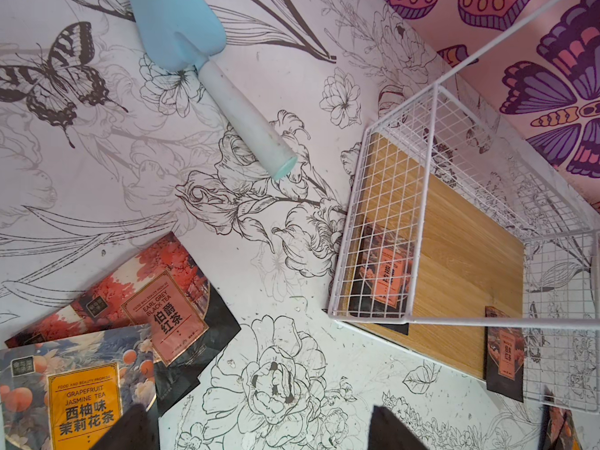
Someone directly behind the camera, looking where it looks, wants to face the orange-label sachet at (79, 406). Should they turn right or left?
(A) right (B) left

(B) left

Hit the Earl Grey sachet at (167, 309) from its right side, as seen in the image: would it move toward the picture's middle?
(A) no (B) yes

(A) no

